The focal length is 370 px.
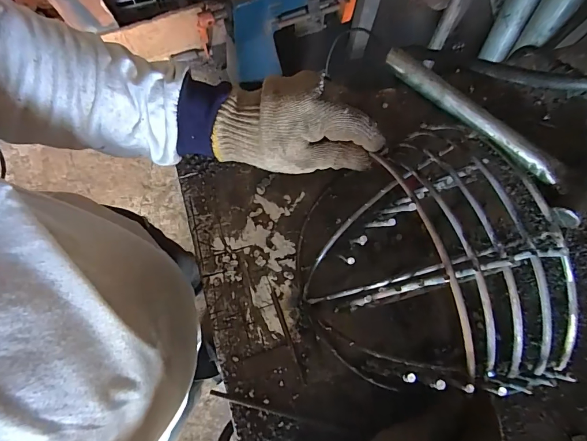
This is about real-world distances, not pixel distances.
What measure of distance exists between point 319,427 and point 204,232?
0.206m

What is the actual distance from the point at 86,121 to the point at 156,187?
1.035m

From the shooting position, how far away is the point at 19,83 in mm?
264

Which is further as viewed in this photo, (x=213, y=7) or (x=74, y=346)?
(x=213, y=7)

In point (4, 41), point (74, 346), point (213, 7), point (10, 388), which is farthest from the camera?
point (213, 7)

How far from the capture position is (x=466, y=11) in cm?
122.2

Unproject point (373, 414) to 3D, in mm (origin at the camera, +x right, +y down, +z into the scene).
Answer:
(72, 174, 336)

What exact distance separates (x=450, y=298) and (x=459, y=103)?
0.191 metres

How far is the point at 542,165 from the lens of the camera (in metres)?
0.361

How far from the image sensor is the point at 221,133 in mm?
314

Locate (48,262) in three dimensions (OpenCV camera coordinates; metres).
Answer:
(-0.152, 0.026, 0.232)

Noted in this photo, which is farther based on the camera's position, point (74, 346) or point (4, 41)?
point (4, 41)

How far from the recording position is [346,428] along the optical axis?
0.334 m

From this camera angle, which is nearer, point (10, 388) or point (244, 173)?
point (10, 388)

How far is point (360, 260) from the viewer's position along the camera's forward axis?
365 millimetres

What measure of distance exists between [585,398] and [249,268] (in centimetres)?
33.4

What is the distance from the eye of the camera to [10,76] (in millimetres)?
261

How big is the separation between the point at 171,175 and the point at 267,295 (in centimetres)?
104.0

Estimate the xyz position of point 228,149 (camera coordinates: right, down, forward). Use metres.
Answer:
(-0.056, -0.061, 0.324)

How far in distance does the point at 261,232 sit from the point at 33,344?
0.652 ft

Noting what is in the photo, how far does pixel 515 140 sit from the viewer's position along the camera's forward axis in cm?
36.4

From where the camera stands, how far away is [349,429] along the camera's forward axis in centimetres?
33.3

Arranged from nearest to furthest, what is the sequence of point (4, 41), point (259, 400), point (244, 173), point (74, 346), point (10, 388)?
point (10, 388)
point (74, 346)
point (4, 41)
point (259, 400)
point (244, 173)
